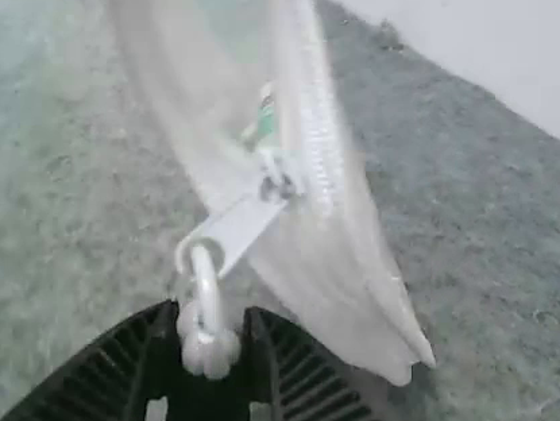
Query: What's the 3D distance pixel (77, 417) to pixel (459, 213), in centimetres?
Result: ~27.8 cm
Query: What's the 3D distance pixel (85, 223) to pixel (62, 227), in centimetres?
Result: ~1.1 cm
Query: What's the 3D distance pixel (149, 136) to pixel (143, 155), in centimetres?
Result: ~1.6 cm
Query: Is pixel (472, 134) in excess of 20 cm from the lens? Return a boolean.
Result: true
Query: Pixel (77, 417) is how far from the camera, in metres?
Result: ~0.093 m
